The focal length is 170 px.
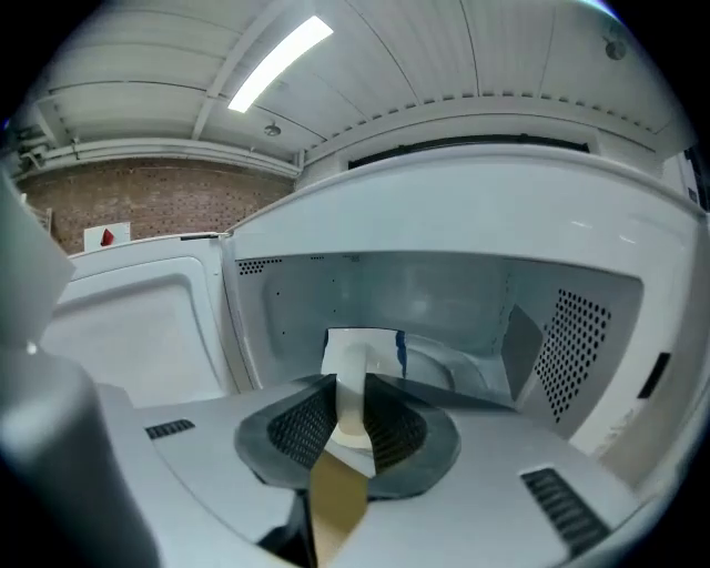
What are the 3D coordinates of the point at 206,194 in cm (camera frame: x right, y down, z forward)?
(-211.2, -140.3, 177.7)

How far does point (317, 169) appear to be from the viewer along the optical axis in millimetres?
2603

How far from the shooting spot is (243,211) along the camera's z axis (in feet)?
7.518

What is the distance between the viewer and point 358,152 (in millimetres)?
2235

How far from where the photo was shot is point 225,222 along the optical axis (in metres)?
2.104

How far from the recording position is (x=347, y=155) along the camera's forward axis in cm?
233.1

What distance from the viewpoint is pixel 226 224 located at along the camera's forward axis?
6.966ft

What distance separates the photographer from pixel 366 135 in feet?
6.291

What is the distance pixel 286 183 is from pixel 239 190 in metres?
0.991

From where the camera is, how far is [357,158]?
239.4 centimetres

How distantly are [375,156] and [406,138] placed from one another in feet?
2.170

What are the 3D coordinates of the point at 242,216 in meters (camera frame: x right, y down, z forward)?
(-1.780, -1.205, 2.302)

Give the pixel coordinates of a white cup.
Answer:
[361, 356]

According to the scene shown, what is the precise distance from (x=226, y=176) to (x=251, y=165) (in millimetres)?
436
